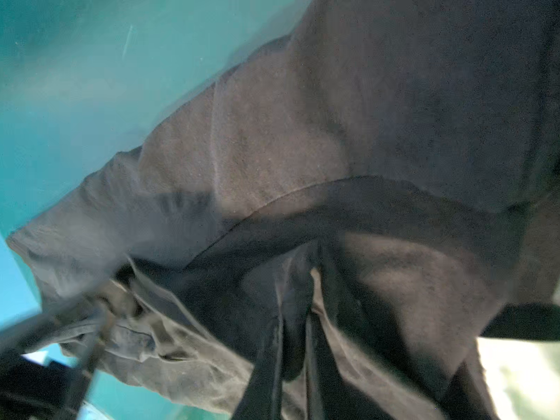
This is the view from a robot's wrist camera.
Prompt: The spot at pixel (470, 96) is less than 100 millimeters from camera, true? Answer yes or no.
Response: Yes

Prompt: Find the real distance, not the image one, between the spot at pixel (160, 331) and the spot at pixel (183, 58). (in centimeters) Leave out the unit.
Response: 18.6

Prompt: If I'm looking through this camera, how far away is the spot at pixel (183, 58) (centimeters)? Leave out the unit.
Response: 13.0

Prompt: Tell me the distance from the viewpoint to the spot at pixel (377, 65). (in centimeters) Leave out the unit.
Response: 7.9

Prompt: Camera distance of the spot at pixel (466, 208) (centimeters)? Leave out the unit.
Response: 7.8

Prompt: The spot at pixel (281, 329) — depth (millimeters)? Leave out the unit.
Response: 84

